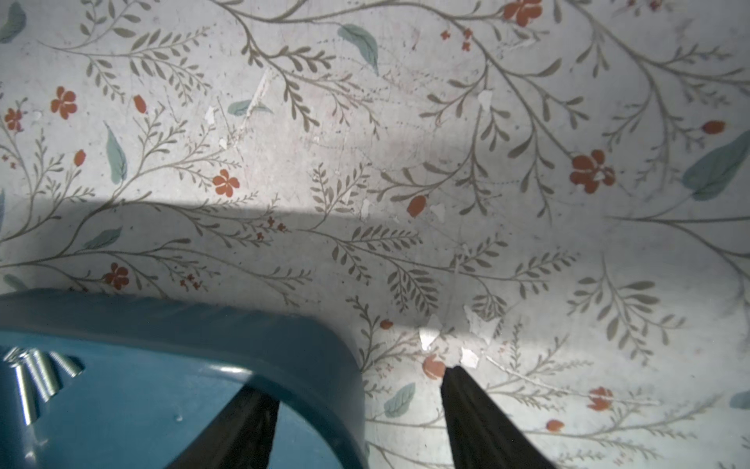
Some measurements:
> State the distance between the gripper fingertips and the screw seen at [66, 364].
roughly 0.192 m
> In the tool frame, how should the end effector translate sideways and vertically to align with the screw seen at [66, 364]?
left: 0.180 m, down: 0.050 m
